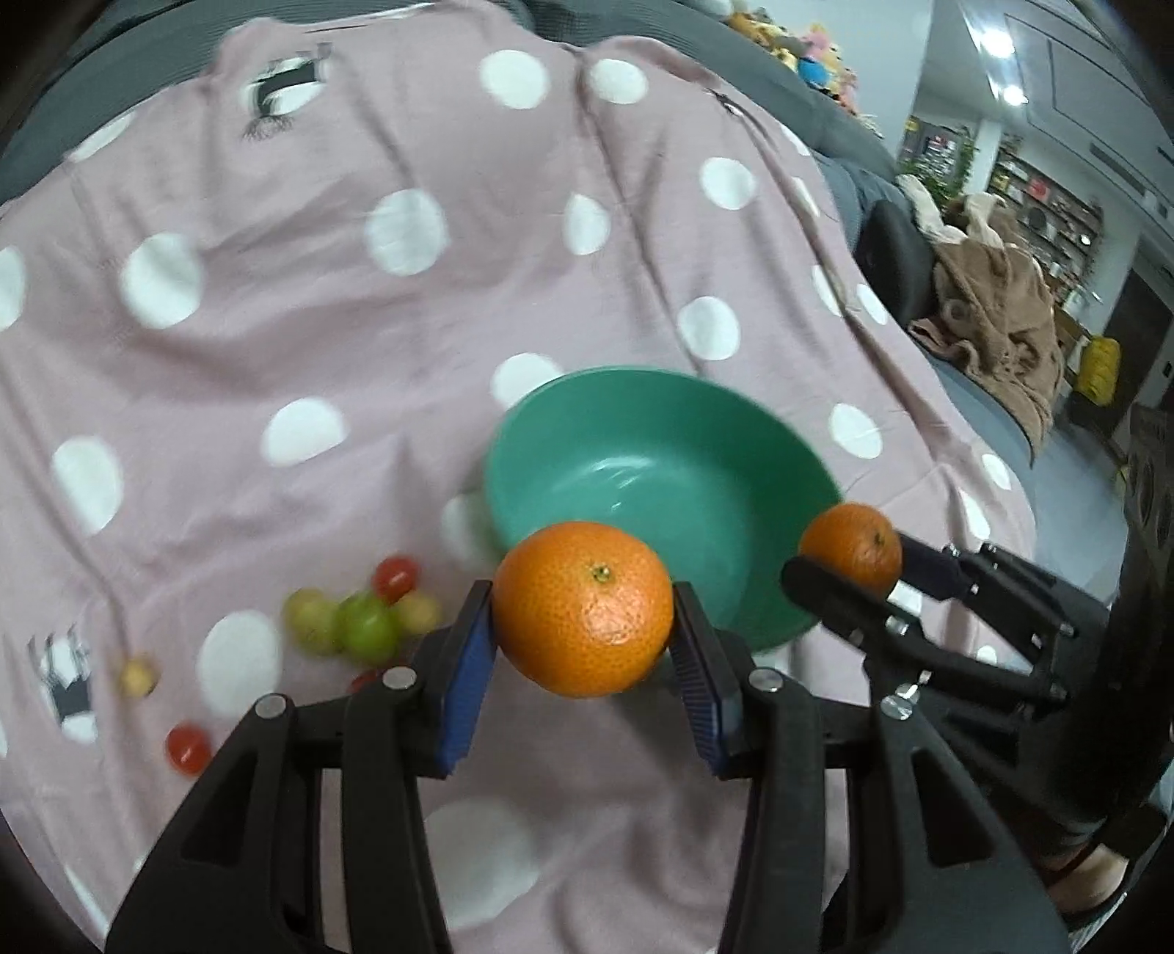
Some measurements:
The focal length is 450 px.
From where the camera stands, is the large orange at (580, 594) or the pink cloth closer? Reply in plain English. -> The large orange, by the look of it.
Let's figure out how wide the large orange at (580, 594) is. Use cm. Reply in plain English. -> I'd estimate 4.2 cm.
